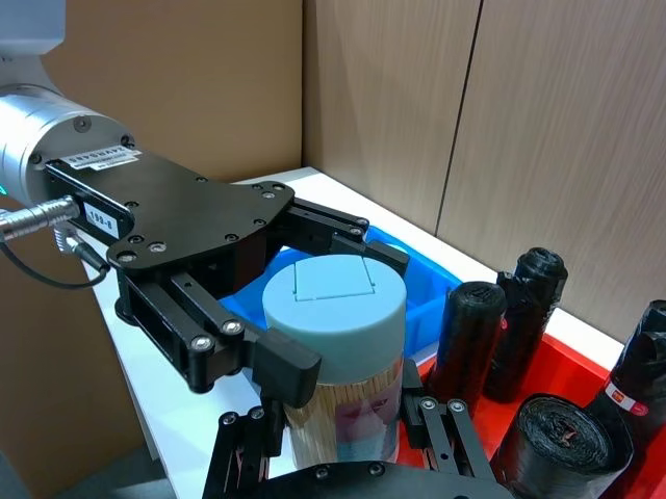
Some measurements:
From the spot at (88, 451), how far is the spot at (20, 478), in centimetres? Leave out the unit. 15.5
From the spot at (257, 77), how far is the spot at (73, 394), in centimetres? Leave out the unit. 75.1
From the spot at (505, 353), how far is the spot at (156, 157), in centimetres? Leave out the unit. 33.8
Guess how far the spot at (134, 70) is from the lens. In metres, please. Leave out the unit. 0.667
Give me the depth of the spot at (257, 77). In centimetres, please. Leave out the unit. 79.4
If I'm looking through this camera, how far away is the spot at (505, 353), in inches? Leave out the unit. 15.0
